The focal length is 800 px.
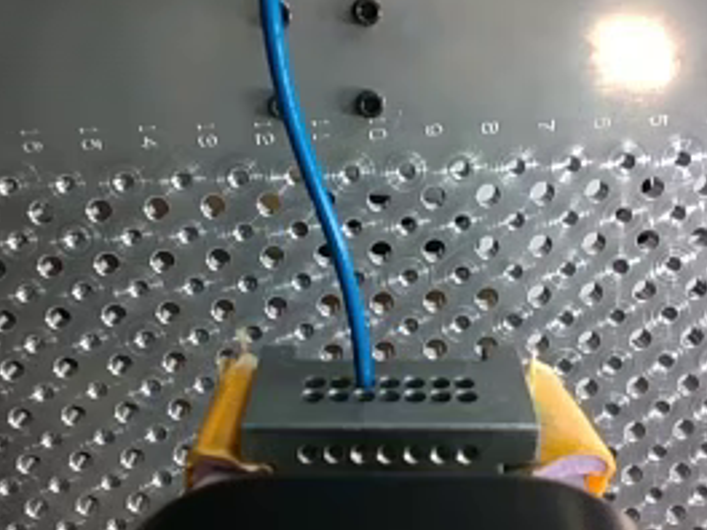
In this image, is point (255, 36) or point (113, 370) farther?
point (113, 370)

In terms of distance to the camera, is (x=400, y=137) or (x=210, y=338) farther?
(x=210, y=338)

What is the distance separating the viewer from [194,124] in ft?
0.930

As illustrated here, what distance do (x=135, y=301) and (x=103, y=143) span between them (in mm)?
59

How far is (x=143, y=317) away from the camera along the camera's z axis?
0.996 feet

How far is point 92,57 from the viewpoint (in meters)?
0.276

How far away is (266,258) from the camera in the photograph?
11.86 inches

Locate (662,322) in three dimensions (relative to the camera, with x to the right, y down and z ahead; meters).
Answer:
(0.120, 0.022, 0.309)

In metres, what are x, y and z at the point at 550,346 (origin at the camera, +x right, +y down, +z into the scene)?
(0.077, 0.032, 0.312)

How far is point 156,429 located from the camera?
32.1cm

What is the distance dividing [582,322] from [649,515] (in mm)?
94

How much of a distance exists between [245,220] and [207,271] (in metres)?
0.024

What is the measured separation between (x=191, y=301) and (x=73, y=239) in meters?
0.047

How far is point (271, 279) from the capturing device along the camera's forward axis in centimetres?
30.1

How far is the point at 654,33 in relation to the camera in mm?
278

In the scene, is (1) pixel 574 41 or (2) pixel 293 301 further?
(2) pixel 293 301

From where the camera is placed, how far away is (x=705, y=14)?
0.276m

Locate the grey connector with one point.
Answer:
(389, 424)
